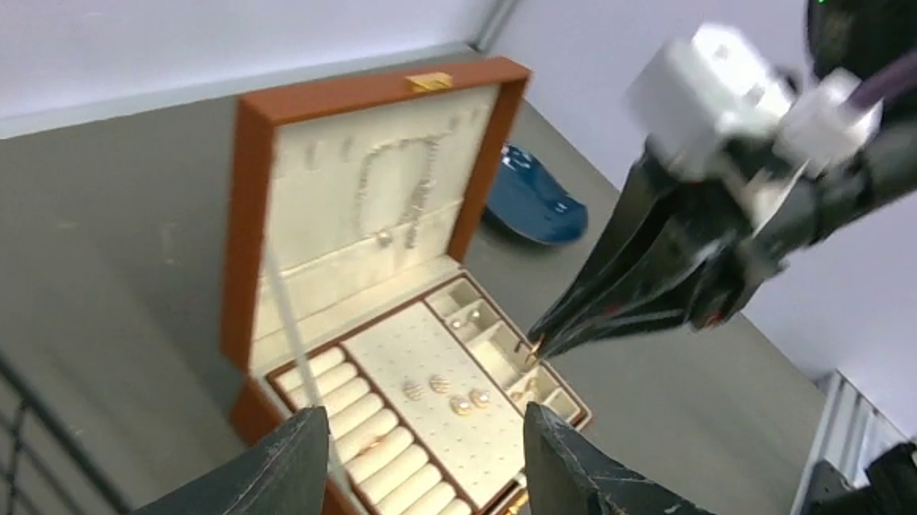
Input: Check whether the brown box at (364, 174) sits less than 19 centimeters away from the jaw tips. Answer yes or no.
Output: no
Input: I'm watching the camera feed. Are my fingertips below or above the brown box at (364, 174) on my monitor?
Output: below
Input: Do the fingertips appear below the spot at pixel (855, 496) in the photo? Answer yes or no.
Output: no
